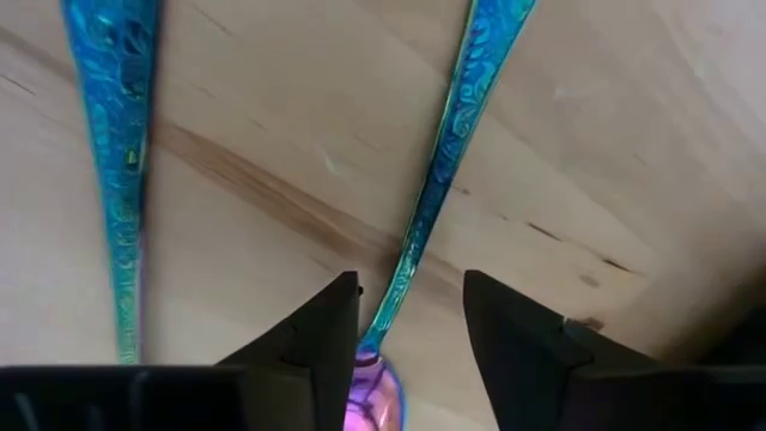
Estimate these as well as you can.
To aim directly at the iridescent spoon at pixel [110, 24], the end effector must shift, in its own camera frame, up.
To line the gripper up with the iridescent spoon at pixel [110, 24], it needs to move 0.068 m left.
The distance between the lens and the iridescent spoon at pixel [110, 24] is 0.081 m.
